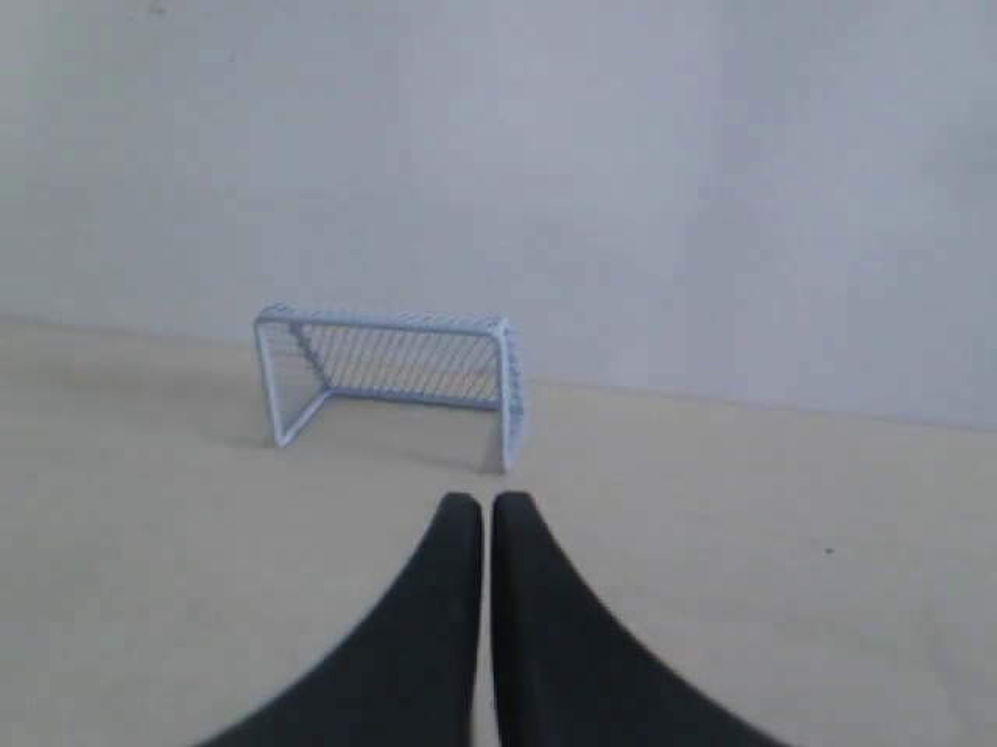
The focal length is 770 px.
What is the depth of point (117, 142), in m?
0.763
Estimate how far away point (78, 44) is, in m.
0.724
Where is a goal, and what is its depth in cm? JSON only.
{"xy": [398, 380], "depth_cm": 75.6}
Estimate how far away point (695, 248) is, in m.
0.650
